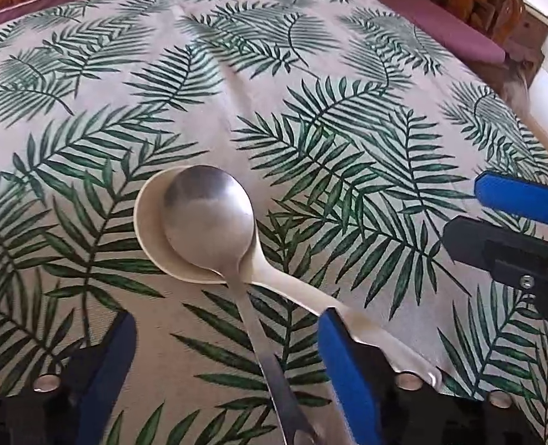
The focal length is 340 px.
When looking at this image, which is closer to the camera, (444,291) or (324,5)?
(444,291)

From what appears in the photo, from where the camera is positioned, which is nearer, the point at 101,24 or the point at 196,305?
the point at 196,305

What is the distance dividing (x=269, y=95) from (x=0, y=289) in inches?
8.91

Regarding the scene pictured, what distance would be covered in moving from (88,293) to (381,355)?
0.131 metres

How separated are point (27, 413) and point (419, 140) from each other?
28.6cm

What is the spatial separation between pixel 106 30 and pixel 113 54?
75 mm

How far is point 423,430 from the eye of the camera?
0.059m

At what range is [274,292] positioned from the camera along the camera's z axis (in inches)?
6.33

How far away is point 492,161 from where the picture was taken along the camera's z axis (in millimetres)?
261

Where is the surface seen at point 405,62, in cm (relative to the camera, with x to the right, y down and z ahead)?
(15.5, -18.1, 34.0)

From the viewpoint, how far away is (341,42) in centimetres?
33.8

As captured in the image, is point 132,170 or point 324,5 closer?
point 132,170

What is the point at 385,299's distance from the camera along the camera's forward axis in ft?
0.551

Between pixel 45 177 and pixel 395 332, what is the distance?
22.1cm

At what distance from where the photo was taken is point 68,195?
0.560 feet

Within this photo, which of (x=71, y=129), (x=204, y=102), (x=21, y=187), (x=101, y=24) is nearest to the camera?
(x=21, y=187)

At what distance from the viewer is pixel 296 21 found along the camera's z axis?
0.358 metres

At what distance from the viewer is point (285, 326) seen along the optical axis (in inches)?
5.97

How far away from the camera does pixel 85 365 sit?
74 millimetres

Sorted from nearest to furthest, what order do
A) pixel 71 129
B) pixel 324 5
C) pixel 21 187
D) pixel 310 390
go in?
pixel 310 390
pixel 21 187
pixel 71 129
pixel 324 5

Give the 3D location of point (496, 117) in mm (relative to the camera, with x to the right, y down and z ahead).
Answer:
(258, -118, 316)

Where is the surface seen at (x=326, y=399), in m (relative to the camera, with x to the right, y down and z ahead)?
(0.025, 0.077, 0.135)

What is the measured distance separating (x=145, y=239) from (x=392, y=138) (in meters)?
0.193
